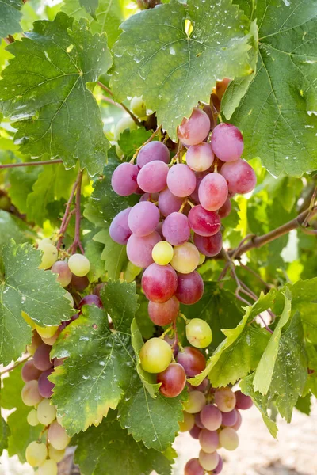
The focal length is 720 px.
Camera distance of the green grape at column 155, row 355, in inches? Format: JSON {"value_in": 18.0}
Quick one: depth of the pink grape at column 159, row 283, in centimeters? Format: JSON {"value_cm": 45.9}
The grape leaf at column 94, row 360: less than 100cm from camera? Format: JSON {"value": true}
